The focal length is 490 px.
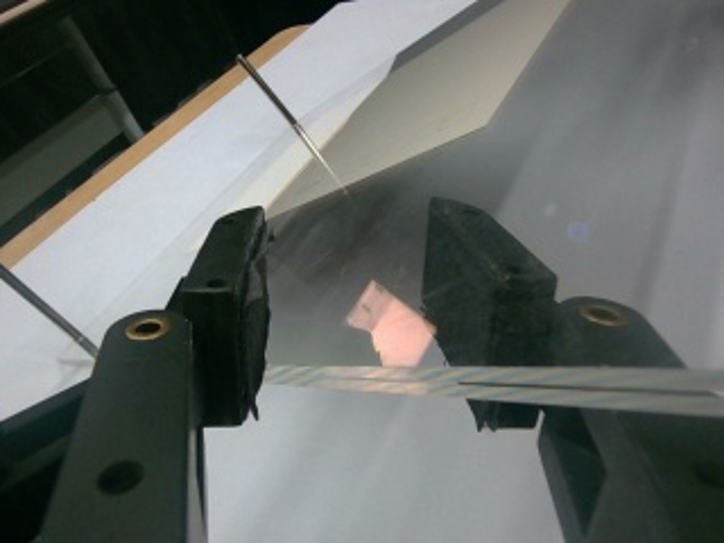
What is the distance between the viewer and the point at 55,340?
277mm

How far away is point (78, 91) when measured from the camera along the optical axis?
1643 millimetres

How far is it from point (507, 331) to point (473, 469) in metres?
0.10

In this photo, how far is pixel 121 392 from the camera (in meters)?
0.06

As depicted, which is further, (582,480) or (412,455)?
(412,455)

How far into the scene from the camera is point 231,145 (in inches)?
15.95

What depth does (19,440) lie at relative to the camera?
0.06m

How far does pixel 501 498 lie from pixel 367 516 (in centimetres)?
4.4

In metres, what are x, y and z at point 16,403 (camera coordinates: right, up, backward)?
(-0.185, -0.071, -0.247)

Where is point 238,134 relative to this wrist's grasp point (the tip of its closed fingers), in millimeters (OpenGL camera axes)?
(-102, 114, -309)

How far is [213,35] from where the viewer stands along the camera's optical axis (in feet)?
7.76

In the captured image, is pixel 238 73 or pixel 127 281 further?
pixel 238 73

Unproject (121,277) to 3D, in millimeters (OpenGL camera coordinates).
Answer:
(-157, -4, -307)

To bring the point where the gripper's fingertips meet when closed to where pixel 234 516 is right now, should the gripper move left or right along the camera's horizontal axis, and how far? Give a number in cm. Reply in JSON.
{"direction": "left", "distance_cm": 4.2}

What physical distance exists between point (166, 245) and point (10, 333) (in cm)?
11.3

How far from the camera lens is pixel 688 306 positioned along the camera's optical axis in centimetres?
19.1

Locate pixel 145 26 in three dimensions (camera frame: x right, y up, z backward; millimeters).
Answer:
(-946, 1076, -2065)

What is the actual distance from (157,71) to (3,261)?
6.757 ft

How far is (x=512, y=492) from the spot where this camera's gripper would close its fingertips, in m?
0.10

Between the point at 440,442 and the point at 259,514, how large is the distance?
70 mm

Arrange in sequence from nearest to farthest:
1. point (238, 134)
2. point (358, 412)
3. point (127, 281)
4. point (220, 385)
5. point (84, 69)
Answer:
point (220, 385), point (358, 412), point (127, 281), point (238, 134), point (84, 69)

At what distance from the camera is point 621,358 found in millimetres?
74

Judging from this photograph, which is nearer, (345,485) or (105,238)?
(345,485)

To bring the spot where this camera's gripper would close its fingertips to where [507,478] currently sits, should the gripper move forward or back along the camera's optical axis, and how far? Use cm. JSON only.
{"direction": "forward", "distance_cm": 5.6}

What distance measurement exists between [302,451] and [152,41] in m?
2.39

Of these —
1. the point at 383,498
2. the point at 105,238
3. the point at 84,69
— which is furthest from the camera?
the point at 84,69

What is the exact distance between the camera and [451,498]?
0.535 ft
